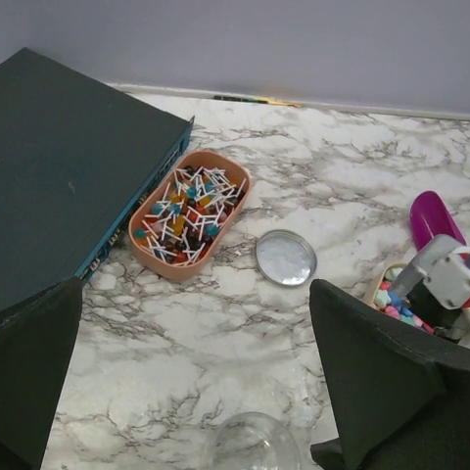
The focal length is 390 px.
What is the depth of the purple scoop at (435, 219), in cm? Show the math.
Physical span ≈ 5.7 cm
Edges: (410, 226), (451, 216)
Span in pixels = √((451 − 410)² + (226 − 216)²) = 42 px
Distance = focal length × physical span ÷ span in pixels = 390 × 5.7 ÷ 42 = 52.9 cm
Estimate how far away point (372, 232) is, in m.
0.572
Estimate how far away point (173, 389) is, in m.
0.408
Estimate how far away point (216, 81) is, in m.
0.674
